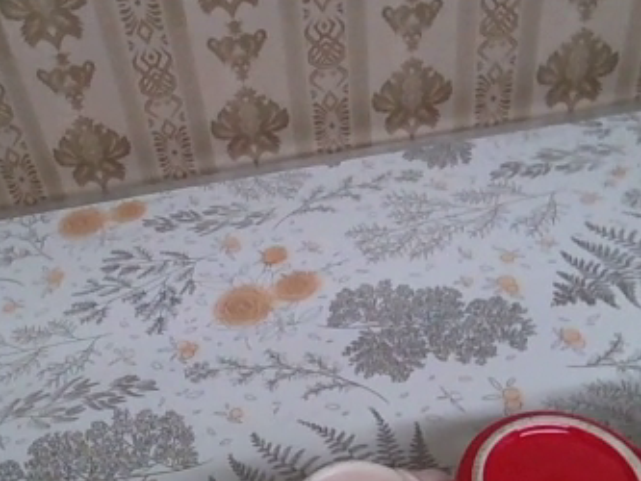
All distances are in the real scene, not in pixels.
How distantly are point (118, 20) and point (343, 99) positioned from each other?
199mm

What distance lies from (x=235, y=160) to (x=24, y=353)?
0.269 m

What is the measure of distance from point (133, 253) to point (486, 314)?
0.267 metres

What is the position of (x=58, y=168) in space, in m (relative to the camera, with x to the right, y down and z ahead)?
(-0.235, -0.065, 0.659)

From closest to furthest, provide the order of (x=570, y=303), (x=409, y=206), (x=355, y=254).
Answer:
(x=570, y=303) → (x=355, y=254) → (x=409, y=206)

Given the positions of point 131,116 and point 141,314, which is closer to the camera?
point 141,314

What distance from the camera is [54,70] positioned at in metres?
0.604

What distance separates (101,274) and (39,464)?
6.78 inches

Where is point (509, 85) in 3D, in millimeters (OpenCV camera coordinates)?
(160, -132, 684)

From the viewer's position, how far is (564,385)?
453 mm

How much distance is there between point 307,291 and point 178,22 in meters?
0.241

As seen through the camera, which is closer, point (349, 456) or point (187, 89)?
point (349, 456)

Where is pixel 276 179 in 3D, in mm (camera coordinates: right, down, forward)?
(-39, -50, 637)

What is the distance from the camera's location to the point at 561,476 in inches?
12.30

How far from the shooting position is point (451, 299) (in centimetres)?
51.5

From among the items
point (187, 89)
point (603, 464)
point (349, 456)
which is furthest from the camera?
point (187, 89)

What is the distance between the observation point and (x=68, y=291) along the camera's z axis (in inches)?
21.63

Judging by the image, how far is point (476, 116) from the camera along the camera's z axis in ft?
2.289

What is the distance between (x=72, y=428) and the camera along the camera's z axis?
45.0 centimetres

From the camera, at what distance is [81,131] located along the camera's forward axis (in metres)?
0.642

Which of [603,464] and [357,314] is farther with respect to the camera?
[357,314]

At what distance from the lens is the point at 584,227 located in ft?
1.837

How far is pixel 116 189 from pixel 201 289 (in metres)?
0.178
